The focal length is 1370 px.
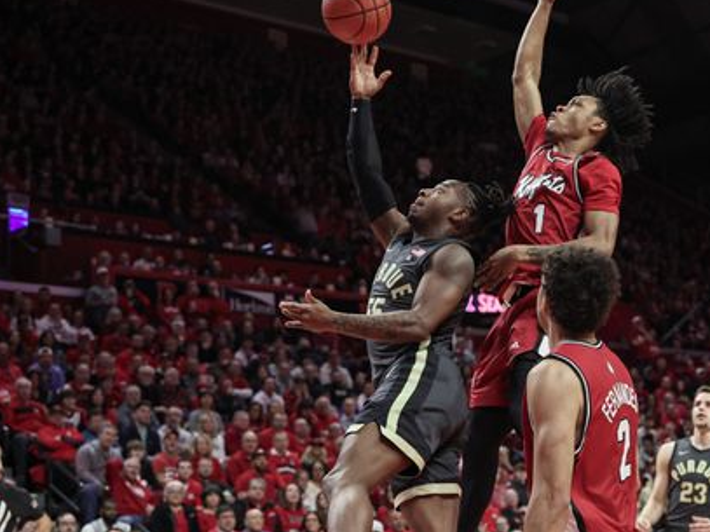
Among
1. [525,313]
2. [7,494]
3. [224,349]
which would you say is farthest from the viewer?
[224,349]

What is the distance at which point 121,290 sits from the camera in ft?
60.0

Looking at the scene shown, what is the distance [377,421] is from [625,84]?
6.09 ft

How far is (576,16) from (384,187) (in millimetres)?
26448

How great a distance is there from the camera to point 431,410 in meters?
4.96

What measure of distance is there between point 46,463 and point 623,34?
20550mm

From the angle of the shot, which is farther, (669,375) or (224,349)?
(669,375)

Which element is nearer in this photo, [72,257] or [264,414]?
[264,414]

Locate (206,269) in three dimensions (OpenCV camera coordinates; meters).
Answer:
(-2.15, 0.06, 20.30)

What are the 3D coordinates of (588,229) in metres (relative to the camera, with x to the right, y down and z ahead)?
(0.93, -0.15, 5.38)

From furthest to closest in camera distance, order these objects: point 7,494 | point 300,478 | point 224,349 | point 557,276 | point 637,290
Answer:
point 637,290 > point 224,349 > point 300,478 > point 7,494 > point 557,276

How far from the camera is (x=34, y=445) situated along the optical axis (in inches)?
553

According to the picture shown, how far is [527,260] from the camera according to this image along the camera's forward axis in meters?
5.08

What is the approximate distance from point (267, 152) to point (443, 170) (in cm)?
417

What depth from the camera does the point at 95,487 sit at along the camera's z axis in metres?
13.0

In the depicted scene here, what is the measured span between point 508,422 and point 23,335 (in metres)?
11.9

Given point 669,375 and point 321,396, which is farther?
point 669,375

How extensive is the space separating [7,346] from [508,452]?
6.26 meters

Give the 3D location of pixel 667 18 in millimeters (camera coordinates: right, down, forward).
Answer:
(6793, -5404, 29589)

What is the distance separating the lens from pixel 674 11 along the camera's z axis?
96.7 feet

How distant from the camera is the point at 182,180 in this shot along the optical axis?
23.5m

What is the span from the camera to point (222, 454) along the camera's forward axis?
1468 centimetres

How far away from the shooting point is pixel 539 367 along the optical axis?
3.88 meters
